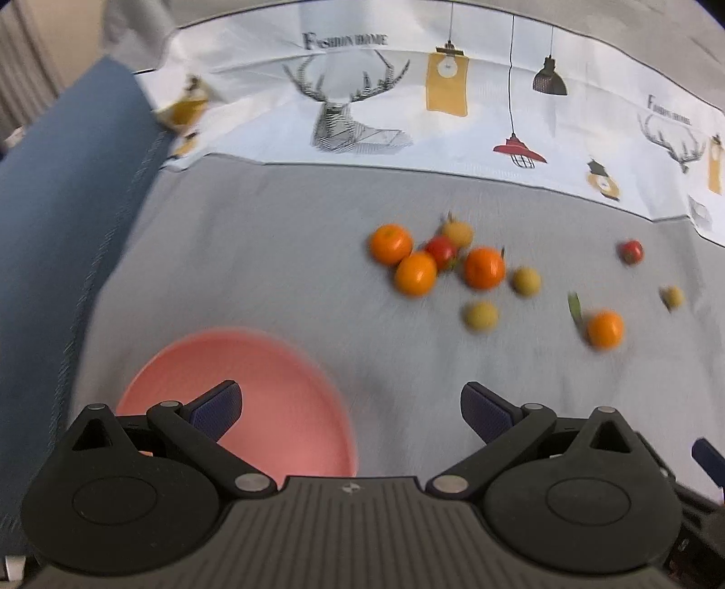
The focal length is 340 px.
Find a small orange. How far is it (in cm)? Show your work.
Location: (391, 242)
Edges: (372, 256), (407, 231)
Apparent size = √((407 − 372)² + (256 − 231)²) = 43 px
Real size ≈ 4.0 cm
Distance = focal length × real size / apparent size = 340 × 4.0 / 43 = 31.6 cm
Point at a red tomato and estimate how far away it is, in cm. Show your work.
Location: (442, 248)
Edges: (432, 237), (452, 265)
Apparent size = √((452 − 432)² + (265 − 237)²) = 34 px
Real size ≈ 3.2 cm
Distance = focal length × real size / apparent size = 340 × 3.2 / 34 = 32.0 cm
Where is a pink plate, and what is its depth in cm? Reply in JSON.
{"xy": [293, 426], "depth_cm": 23.9}
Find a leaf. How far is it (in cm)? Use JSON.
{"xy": [575, 307], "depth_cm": 28.8}
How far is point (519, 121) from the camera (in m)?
0.41
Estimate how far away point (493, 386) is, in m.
0.26
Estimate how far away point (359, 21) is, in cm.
34.8
